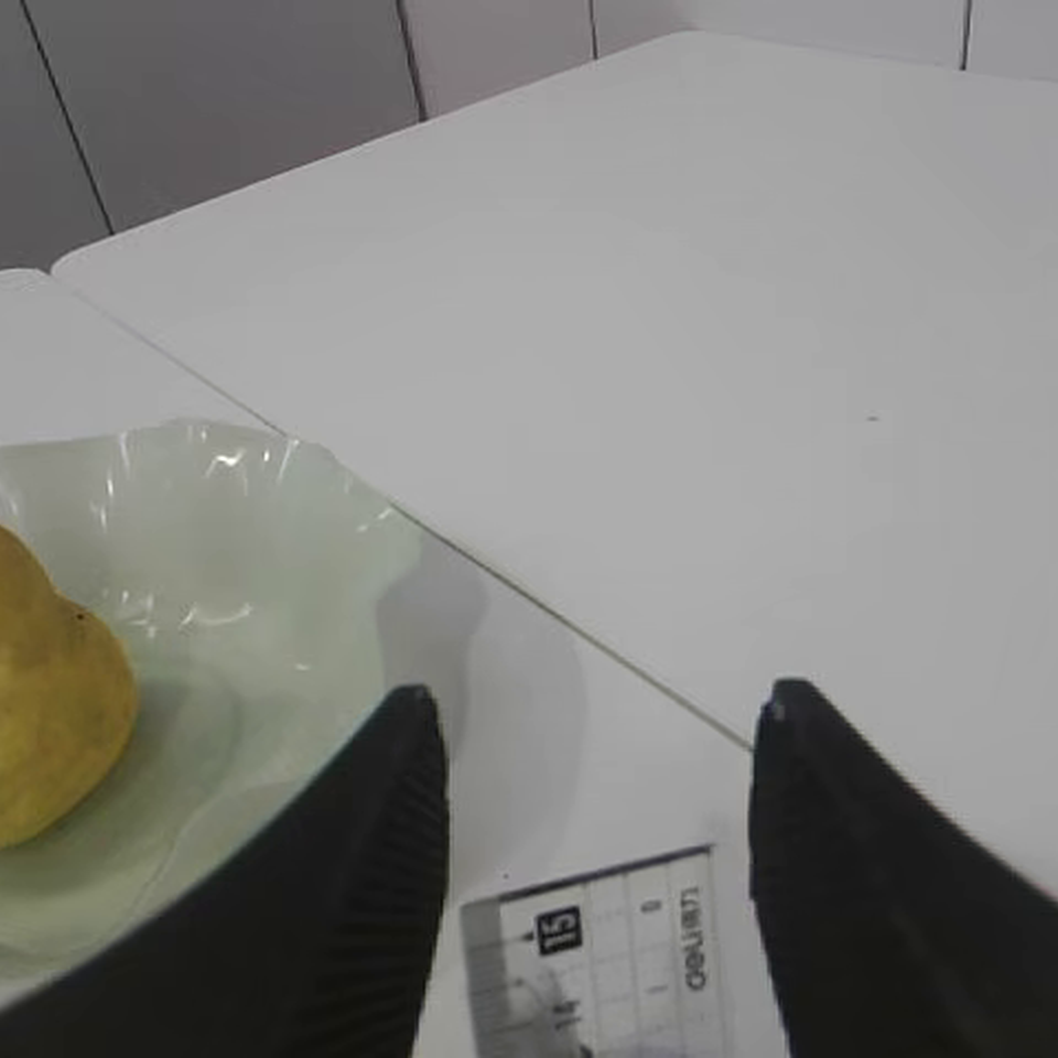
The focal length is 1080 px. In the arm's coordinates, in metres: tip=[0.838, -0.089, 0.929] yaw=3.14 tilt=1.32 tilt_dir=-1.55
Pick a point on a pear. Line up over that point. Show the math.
Pear: pixel (3, 697)
Spot straight below the gripper: below the image
Gap right in the image: about -0.163 m
Gap up in the image: about 0.117 m
Image right, in the arm's axes = (cos(yaw), sin(yaw)) = (cos(3.14), sin(3.14)) = (-1.000, 0.002)
Image up, in the arm's axes = (-sin(yaw), cos(yaw)) = (-0.002, -1.000)
Move = gap right * image right + gap up * image up = -0.163 * (-1.000, 0.002) + 0.117 * (-0.002, -1.000) = (0.163, -0.117) m
Target = tip + move = (0.838, -0.089) + (0.163, -0.117) = (1.001, -0.206) m
Length of the move = sqrt(0.163^2 + (-0.117)^2) = 0.201 m
Lined up to begin with (within 0.02 m)? 0.201 >= 0.02, so no
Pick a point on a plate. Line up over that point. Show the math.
Plate: pixel (267, 552)
Spot straight below the gripper: below the image
Gap right in the image: about -0.119 m
Gap up in the image: about 0.205 m
Image right, in the arm's axes = (cos(yaw), sin(yaw)) = (cos(3.14), sin(3.14)) = (-1.000, 0.002)
Image up, in the arm's axes = (-sin(yaw), cos(yaw)) = (-0.002, -1.000)
Move = gap right * image right + gap up * image up = -0.119 * (-1.000, 0.002) + 0.205 * (-0.002, -1.000) = (0.119, -0.205) m
Target = tip + move = (0.838, -0.089) + (0.119, -0.205) = (0.957, -0.294) m
Length of the move = sqrt(0.119^2 + (-0.205)^2) = 0.237 m
Lined up to begin with (within 0.02 m)? 0.237 >= 0.02, so no
